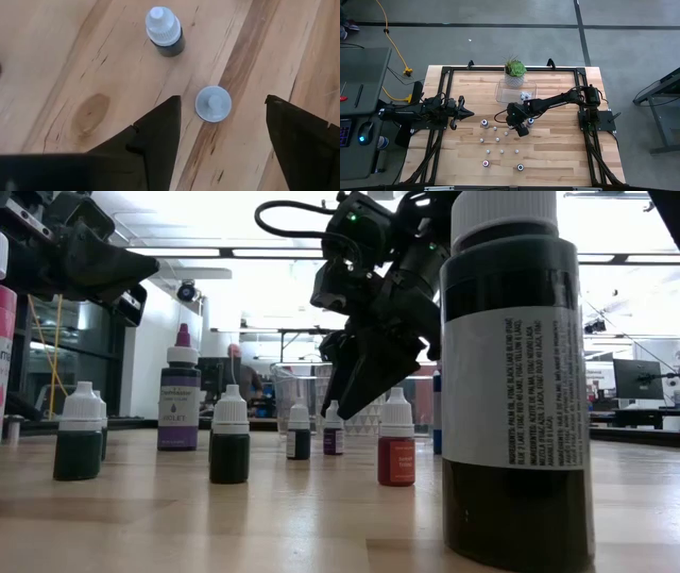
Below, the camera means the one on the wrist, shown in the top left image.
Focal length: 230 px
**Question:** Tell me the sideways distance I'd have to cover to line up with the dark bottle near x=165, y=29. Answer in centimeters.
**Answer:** 2.9 to the left

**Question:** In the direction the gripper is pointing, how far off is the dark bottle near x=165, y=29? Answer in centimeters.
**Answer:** 1.3

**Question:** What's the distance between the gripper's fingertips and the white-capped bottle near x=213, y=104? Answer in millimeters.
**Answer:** 12

